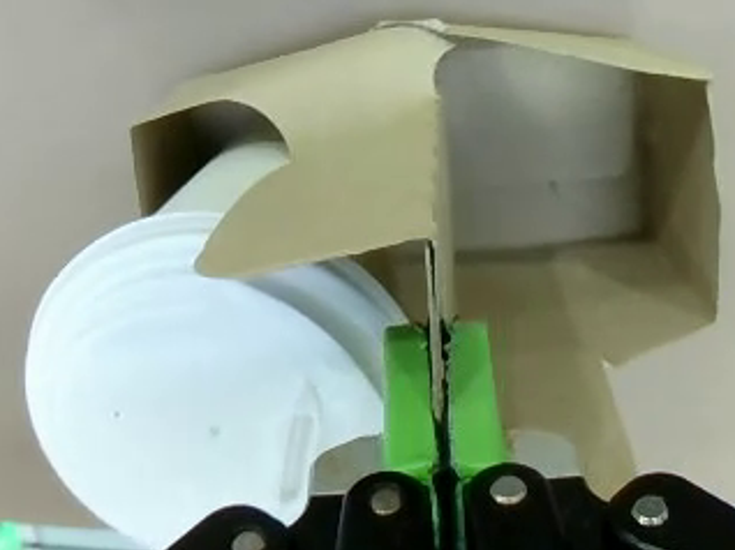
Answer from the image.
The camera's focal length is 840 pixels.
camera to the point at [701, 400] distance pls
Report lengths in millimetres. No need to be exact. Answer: 367
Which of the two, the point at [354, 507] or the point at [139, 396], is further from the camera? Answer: point at [139, 396]
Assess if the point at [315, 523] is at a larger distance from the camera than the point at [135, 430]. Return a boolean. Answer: false
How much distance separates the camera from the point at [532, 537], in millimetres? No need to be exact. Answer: 95
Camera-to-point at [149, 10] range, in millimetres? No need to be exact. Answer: 307
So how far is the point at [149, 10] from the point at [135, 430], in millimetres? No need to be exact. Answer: 181
